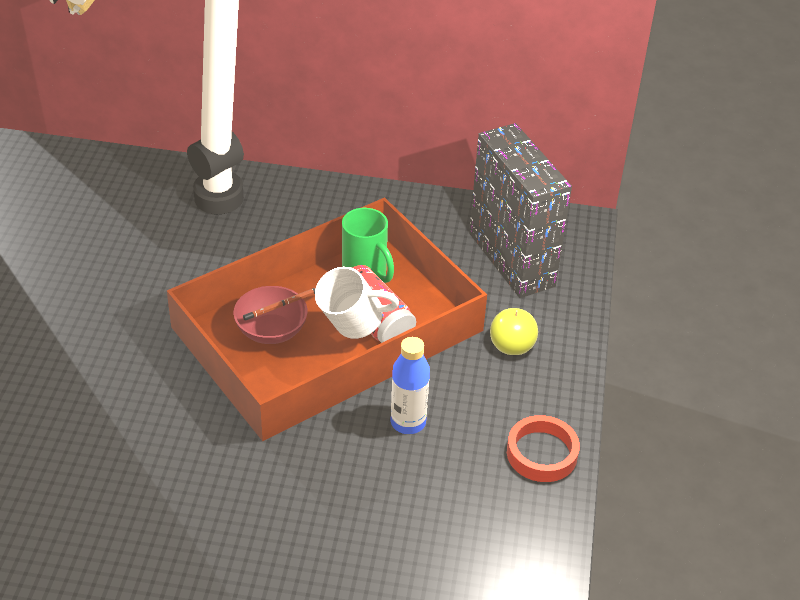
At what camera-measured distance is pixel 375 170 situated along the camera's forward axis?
7.892 ft

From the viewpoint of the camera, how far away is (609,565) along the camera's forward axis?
2.384 m

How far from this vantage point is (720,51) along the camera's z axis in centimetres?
361.2

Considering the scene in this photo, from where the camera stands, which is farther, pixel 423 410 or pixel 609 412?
pixel 609 412

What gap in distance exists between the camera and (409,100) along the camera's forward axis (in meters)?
2.284

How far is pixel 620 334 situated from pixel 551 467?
1.136 m

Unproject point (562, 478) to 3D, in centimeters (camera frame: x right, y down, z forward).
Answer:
(21.7, 23.8, 173.5)

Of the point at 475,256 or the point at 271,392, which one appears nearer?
the point at 271,392

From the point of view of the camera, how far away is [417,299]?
196.7 cm

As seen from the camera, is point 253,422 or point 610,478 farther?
point 610,478

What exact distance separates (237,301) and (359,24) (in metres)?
0.579

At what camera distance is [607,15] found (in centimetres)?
210.3

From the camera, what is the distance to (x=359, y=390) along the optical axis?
182.9 centimetres

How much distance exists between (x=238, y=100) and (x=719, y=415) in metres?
1.158

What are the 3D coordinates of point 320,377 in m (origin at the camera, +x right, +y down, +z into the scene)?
(-0.107, 0.105, 1.754)

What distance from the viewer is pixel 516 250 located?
194.0 centimetres

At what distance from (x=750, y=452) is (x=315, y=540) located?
4.048 feet
